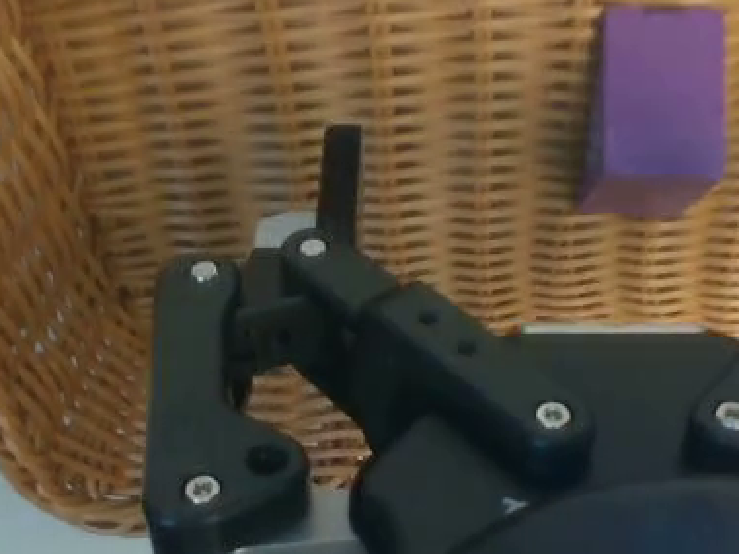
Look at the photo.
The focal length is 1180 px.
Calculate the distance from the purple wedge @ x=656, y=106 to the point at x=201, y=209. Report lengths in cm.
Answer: 12.6 cm.
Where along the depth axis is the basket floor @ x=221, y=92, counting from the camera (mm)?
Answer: 309 mm.
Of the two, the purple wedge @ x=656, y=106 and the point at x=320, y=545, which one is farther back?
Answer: The purple wedge @ x=656, y=106.
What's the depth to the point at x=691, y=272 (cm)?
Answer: 34.2 cm.
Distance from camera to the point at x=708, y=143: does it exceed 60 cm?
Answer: Nope.
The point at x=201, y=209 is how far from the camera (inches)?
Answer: 13.0 in.
